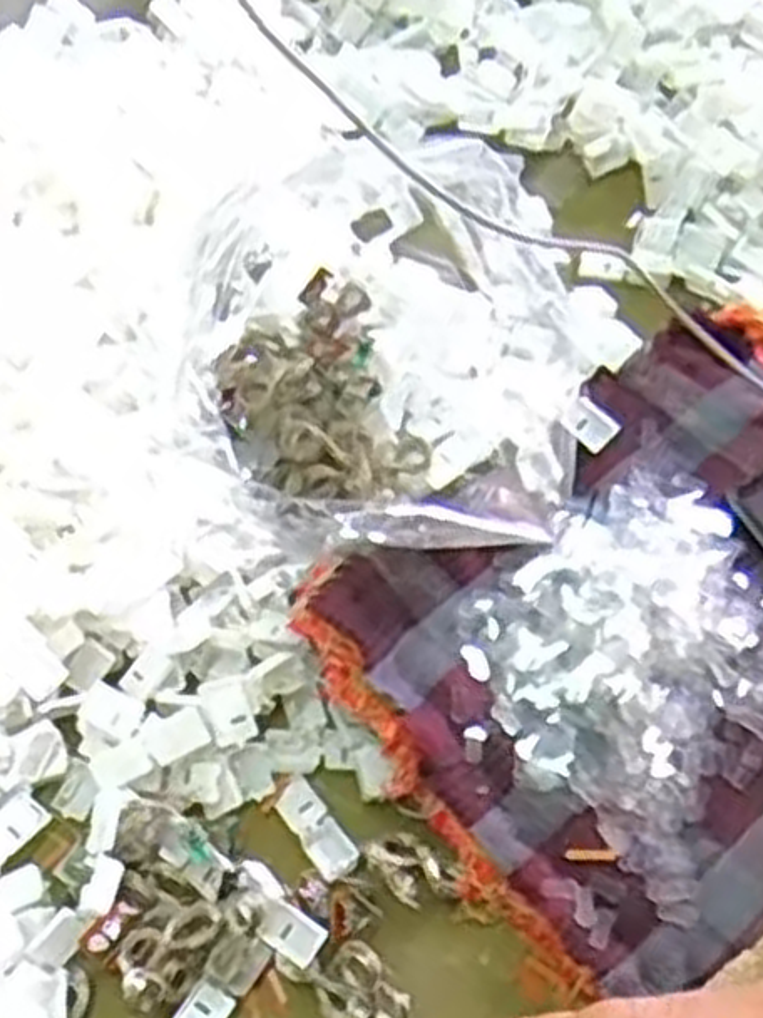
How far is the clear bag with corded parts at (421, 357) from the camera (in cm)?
65.5
